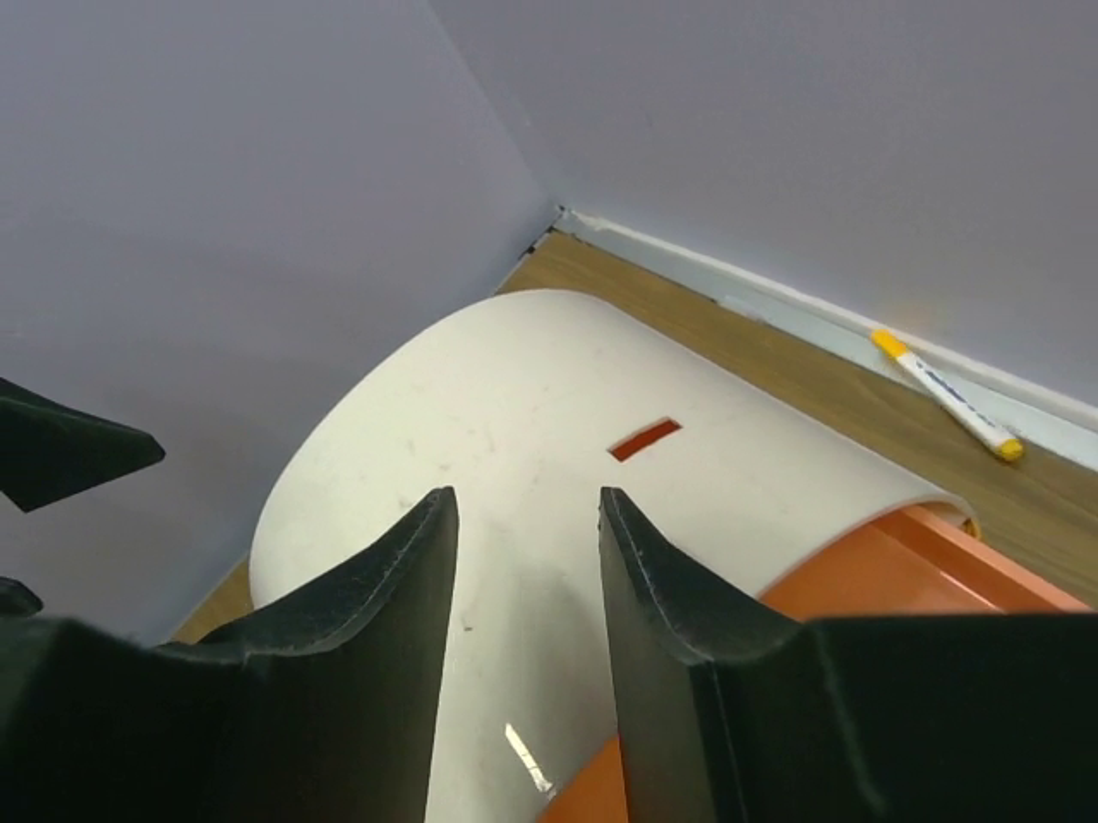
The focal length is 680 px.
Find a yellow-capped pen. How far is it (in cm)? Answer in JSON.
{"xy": [1004, 444], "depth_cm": 36.9}
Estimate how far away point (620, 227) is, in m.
0.635
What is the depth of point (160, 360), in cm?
55.9
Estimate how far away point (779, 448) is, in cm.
18.2
